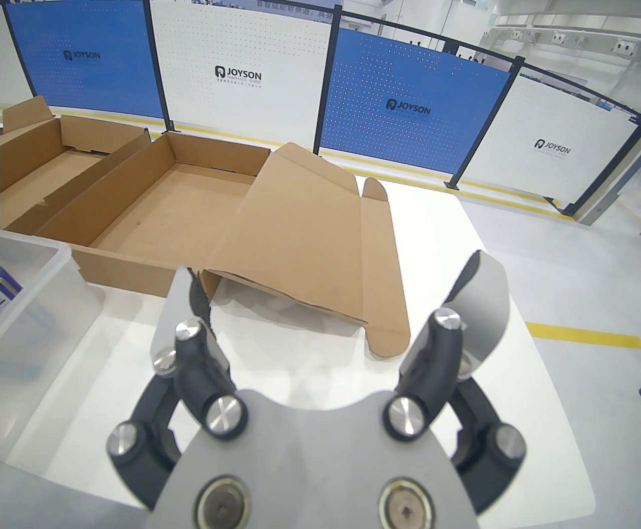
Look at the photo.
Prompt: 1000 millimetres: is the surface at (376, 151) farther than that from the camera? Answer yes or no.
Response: yes

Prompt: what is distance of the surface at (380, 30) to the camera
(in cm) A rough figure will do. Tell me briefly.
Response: Along the camera's viewing axis, the surface at (380, 30) is 178 centimetres out.

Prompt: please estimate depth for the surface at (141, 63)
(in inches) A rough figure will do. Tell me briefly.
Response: Relative to the camera, the surface at (141, 63) sits at a depth of 77 inches.

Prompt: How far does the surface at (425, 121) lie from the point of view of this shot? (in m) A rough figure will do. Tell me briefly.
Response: From the viewpoint of this photo, the surface at (425, 121) is 2.14 metres away.

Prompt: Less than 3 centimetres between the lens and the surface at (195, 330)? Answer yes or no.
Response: no

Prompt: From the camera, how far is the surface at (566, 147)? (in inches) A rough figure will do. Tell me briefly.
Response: The surface at (566, 147) sits 82 inches from the camera.

